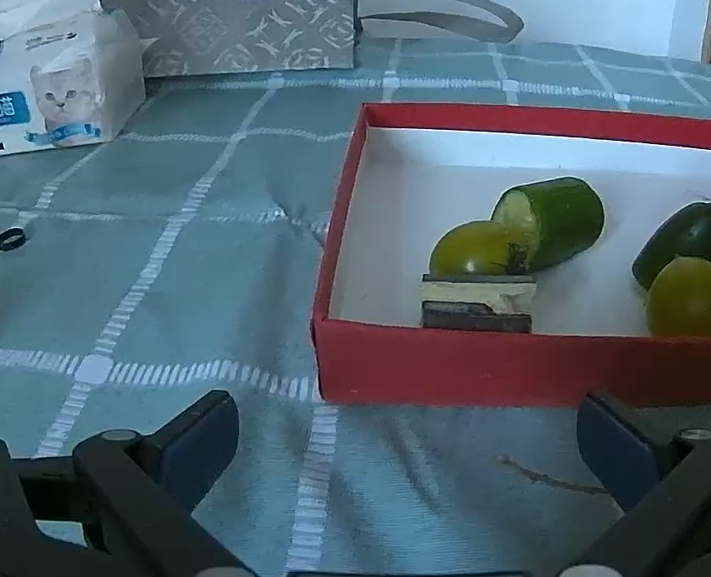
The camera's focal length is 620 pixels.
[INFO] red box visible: Yes.
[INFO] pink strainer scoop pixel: Not in this picture.
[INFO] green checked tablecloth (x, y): 166,213
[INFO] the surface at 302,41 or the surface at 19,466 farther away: surface at 302,41
